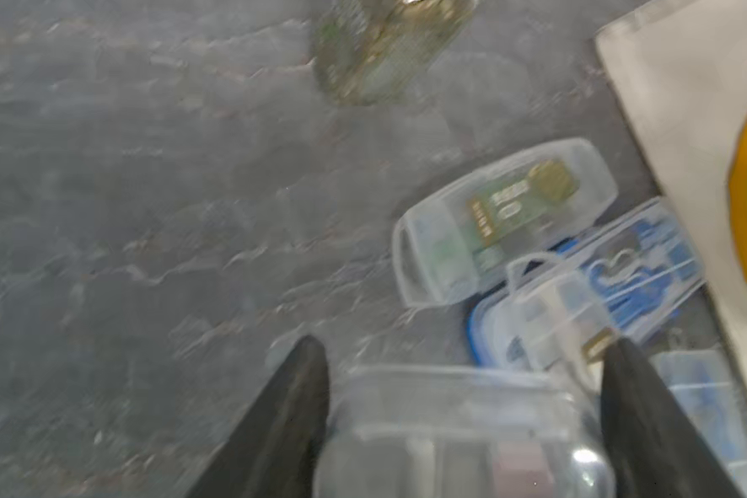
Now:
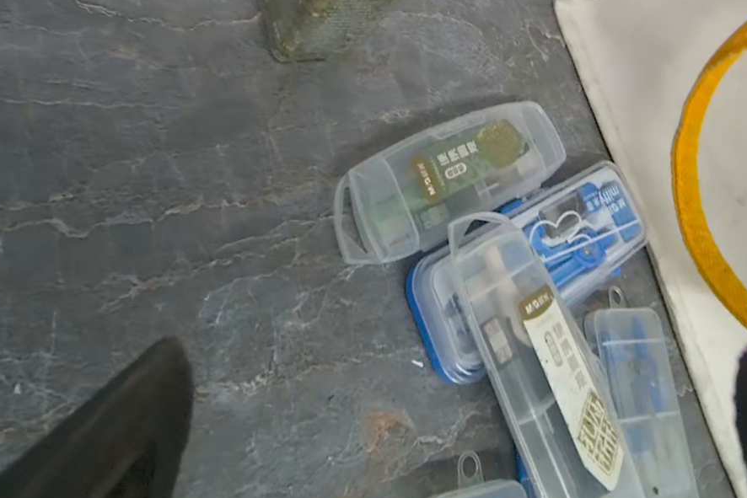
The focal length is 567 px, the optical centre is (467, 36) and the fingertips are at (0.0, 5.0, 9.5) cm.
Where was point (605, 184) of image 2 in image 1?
[659, 220]
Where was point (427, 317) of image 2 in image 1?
[488, 361]
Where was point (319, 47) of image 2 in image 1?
[374, 90]
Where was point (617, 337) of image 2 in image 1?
[682, 381]
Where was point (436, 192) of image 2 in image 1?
[491, 232]
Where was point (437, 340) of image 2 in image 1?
[500, 386]
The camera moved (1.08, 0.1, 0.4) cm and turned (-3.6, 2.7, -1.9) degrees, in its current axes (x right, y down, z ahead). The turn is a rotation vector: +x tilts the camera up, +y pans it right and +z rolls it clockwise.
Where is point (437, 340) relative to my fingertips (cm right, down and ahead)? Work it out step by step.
Match in image 1: (500, 386)
Lens distortion: small
With the camera's turn undone = (500, 386) rotated by (3.6, -2.7, 1.9) degrees = (462, 339)
Disparity in x = 462 − 437 = 25 px
Pixels from centre = 462 − 467 = -5 px
Depth = (focal length × move right − pixels from centre × move ahead) / disparity = (567 × 1.08 − (-5) × 0.4) / 25 = (612.36 − (-2)) / 25 = 614.36 / 25 = 24.6 cm
Right of the camera ≈ -1.3 cm
Down from the camera ≈ 12.4 cm
From the fingertips = (right, down, depth) − fingertips = (-1.3, 12.4, 24.6) − (0.0, 5.0, 9.5) = (-1.3, 7.4, 15.1) cm
Is that point where the fingertips would close? no
